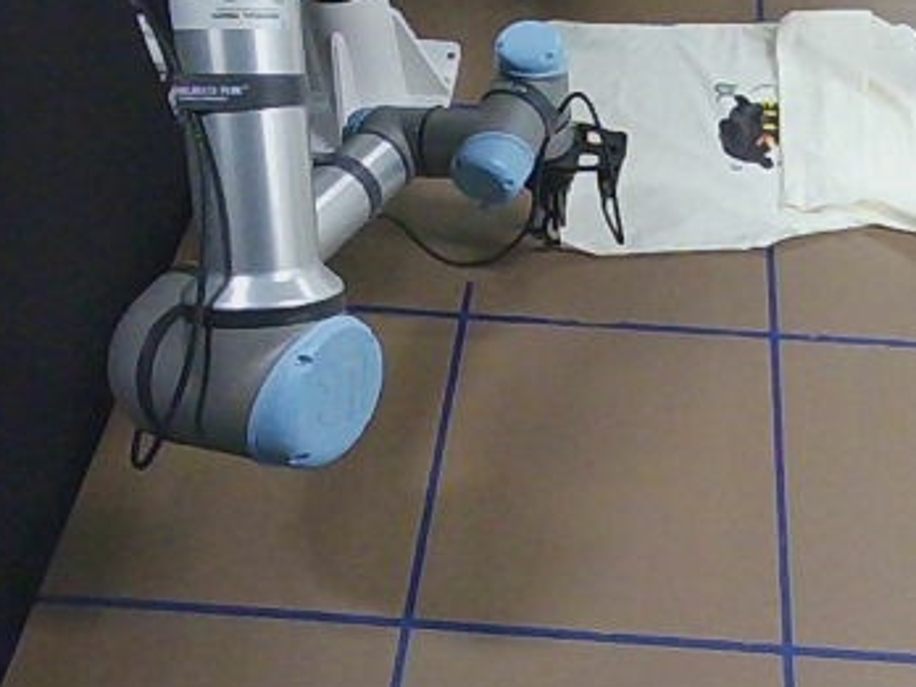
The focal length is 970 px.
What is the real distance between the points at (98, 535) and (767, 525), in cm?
74.3
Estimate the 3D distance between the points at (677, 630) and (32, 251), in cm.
80.8
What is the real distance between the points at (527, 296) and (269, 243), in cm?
60.7
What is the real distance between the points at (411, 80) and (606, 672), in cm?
90.6
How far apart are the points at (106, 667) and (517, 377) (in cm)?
53.7
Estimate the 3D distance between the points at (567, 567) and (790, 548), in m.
0.247
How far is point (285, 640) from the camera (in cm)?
100.9
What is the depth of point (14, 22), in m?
0.985
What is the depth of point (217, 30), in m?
0.634
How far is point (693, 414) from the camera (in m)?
1.168
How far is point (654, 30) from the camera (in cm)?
158.2
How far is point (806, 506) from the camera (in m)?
1.096
